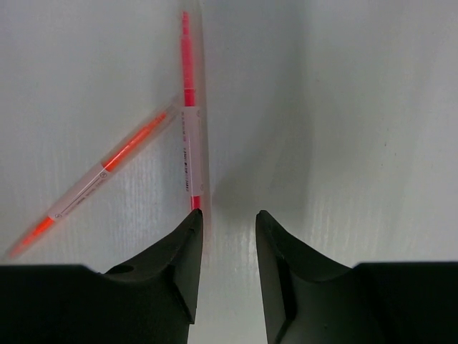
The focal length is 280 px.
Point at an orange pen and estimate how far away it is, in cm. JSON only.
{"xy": [119, 155], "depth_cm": 16.0}
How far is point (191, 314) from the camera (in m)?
0.106
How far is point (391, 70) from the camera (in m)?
0.140
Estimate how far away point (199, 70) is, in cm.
14.6
